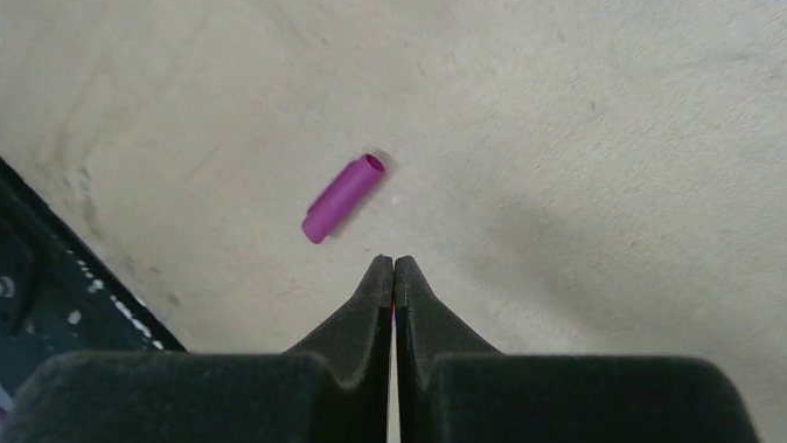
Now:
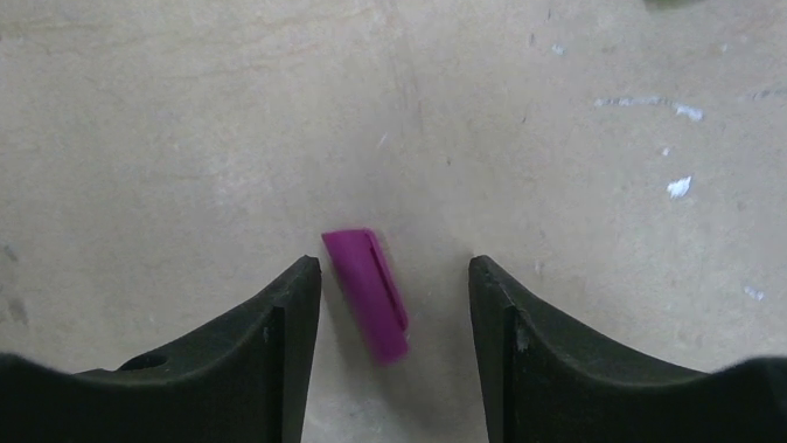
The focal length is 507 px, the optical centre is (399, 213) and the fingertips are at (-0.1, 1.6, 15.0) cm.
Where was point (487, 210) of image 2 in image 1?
[363, 56]
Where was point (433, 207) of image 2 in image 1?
[333, 77]
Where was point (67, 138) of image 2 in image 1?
[143, 184]
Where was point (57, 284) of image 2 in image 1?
[182, 272]
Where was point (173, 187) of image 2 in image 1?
[202, 173]
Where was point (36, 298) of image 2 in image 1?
[178, 287]
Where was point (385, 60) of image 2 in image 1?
[256, 7]
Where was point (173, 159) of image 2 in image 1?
[192, 155]
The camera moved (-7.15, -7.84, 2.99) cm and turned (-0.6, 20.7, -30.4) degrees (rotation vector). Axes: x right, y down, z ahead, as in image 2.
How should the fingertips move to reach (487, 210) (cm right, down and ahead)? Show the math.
Same point in image 1: (363, 56)
Lens distortion: small
With the camera's turn undone = (363, 56) rotated by (0.6, -20.7, 30.4) degrees = (271, -6)
Shift in x = 271 − 487 = -216 px
Pixels from centre = 271 − 399 = -128 px
Depth = (focal length × move right − pixels from centre × move ahead) ÷ shift = (507 × (-7.15) − (-128) × 2.99) ÷ (-216) = (-3625.05 − (-382.72)) ÷ (-216) = -3242.33 ÷ (-216) = 15.0 cm
Right of the camera = (x − centre x) × depth ÷ focal length = (487 − 399) × 15.0 ÷ 507 = 2.6 cm
Down from the camera = (y − centre y) × depth ÷ focal length = (210 − 213) × 15.0 ÷ 507 = -0.1 cm
From the fingertips = (right, down, depth) − fingertips = (2.6, -0.1, 15.0) − (-0.1, 1.6, 15.0) = (2.7, -1.7, 0.0) cm
Between the fingers? maybe
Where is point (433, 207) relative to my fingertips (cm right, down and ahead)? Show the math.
Same point in image 1: (333, 77)
Lens distortion: small
With the camera's turn undone = (333, 77) rotated by (0.6, -20.7, 30.4) degrees = (230, -8)
Shift in y = -8 − 207 = -215 px
Pixels from centre = -8 − 213 = -221 px
Depth = (focal length × move down − pixels from centre × move ahead) ÷ shift = (507 × (-7.84) − (-221) × 2.99) ÷ (-215) = (-3974.88 − (-660.79)) ÷ (-215) = -3314.09 ÷ (-215) = 15.4 cm
Right of the camera = (x − centre x) × depth ÷ focal length = (433 − 399) × 15.4 ÷ 507 = 1.0 cm
Down from the camera = (y − centre y) × depth ÷ focal length = (207 − 213) × 15.4 ÷ 507 = -0.2 cm
From the fingertips = (right, down, depth) − fingertips = (1.0, -0.2, 15.4) − (-0.1, 1.6, 15.0) = (1.1, -1.8, 0.4) cm
Between the fingers? no
